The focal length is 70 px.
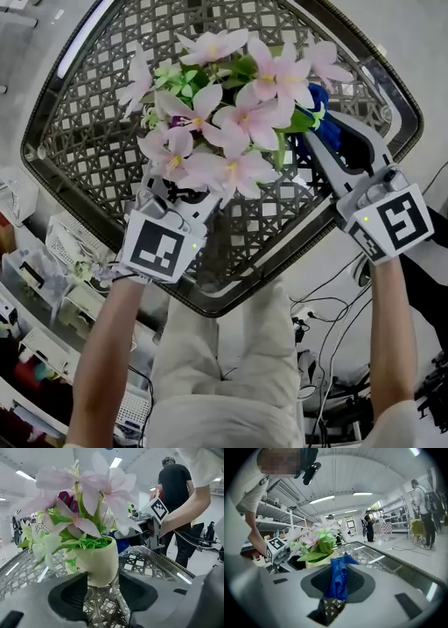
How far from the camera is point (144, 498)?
12.012 ft

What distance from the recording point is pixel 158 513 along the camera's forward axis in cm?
17.7

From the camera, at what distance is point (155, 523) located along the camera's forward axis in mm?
182

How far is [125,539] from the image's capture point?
0.691ft

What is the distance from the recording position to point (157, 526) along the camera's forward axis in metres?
0.185

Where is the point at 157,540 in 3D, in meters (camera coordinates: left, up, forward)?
(-0.160, -0.008, 0.213)

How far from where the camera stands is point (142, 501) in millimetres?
3690

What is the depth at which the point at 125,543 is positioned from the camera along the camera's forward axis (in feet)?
0.689

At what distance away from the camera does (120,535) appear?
19.5cm

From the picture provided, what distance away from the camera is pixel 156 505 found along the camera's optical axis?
17.5 centimetres
